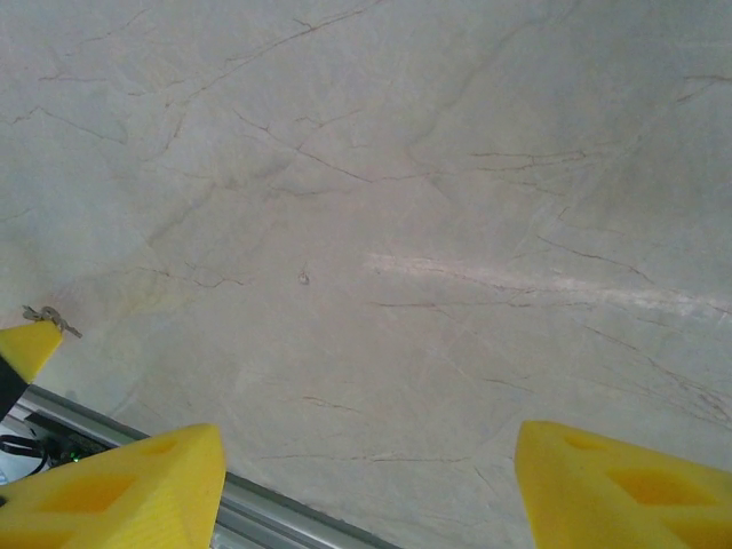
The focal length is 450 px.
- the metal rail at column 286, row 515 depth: 0.291 m
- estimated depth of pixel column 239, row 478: 0.301 m
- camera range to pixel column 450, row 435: 0.192 m
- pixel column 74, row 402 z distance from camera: 0.379 m
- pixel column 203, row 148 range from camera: 0.183 m
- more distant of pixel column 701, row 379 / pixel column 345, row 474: pixel column 345, row 474
